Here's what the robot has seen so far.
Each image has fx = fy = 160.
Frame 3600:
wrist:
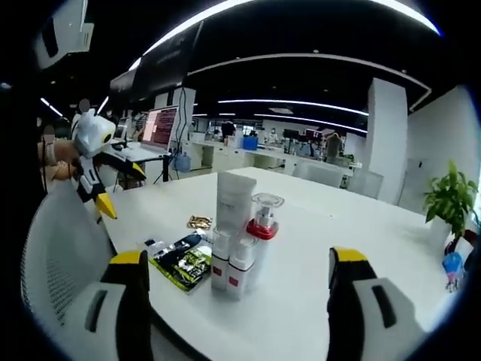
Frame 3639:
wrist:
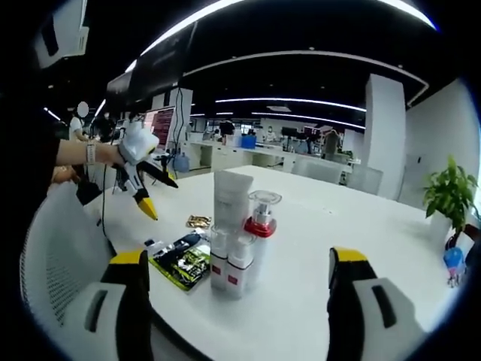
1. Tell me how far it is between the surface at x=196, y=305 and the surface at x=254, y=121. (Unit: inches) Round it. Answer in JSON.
{"estimate_in": 217}
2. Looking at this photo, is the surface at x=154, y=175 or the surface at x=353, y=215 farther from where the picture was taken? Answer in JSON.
{"estimate": "surface at x=353, y=215"}
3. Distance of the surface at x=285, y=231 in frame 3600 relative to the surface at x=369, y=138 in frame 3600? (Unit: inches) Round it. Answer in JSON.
{"estimate_in": 110}
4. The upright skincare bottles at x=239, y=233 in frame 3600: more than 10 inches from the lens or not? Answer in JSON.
{"estimate": false}
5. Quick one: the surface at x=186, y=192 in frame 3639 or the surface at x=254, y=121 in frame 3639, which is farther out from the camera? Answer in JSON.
{"estimate": "surface at x=254, y=121 in frame 3639"}
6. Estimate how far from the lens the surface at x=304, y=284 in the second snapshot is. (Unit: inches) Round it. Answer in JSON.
{"estimate_in": 9}
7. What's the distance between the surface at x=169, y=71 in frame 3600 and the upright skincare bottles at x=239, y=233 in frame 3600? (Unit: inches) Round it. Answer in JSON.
{"estimate_in": 28}
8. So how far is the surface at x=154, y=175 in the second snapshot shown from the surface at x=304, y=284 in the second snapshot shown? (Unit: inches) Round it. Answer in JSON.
{"estimate_in": 16}
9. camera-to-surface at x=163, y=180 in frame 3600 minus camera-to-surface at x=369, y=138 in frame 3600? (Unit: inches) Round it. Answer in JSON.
{"estimate_in": -44}
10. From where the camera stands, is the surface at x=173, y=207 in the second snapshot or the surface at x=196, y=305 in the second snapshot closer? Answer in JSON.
{"estimate": "surface at x=196, y=305 in the second snapshot"}
